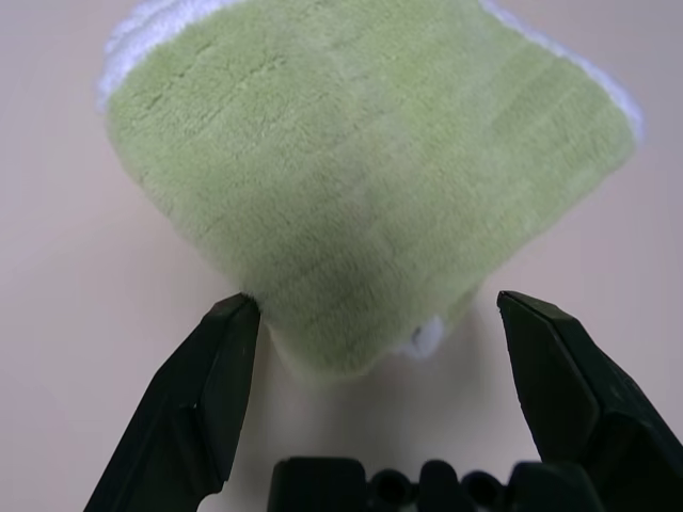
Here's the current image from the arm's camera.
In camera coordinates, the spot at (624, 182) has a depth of 20.8 cm.
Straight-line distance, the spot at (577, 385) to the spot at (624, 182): 17.3 cm.
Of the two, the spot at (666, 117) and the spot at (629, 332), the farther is the spot at (666, 117).
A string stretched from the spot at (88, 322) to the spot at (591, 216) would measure 21.5 cm.
